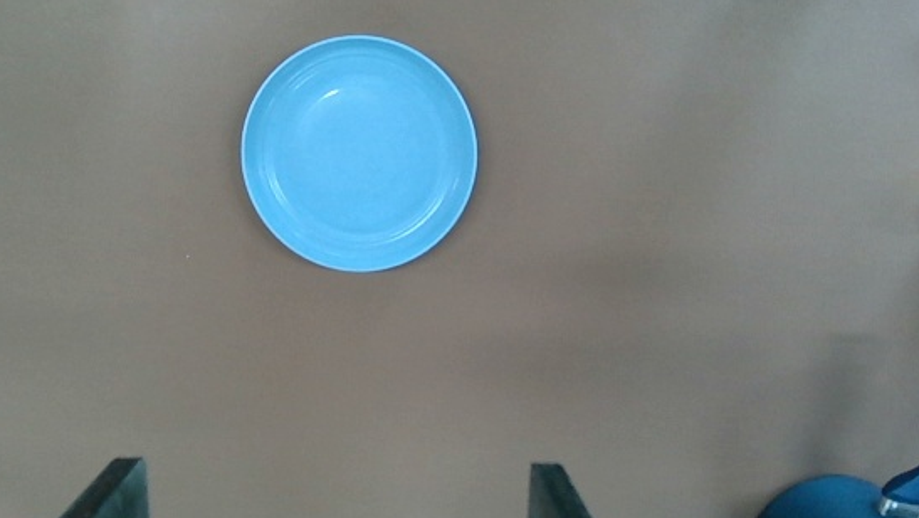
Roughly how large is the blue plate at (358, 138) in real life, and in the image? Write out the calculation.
Real size ≈ 20.0 cm
Opposite edges: (359, 36), (359, 271)
Size in pixels = 271 − 36 = 235 px
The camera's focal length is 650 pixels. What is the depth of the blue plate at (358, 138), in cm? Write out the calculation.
Distance from the camera = focal length × real size / size in pixels = 650 × 20.0 / 235 = 55.3 cm
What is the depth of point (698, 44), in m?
0.547
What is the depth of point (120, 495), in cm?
13.5
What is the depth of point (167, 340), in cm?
60.9
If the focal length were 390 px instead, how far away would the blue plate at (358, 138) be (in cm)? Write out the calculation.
Distance from the camera = focal length × real size / size in pixels = 390 × 20.0 / 235 = 33.2 cm
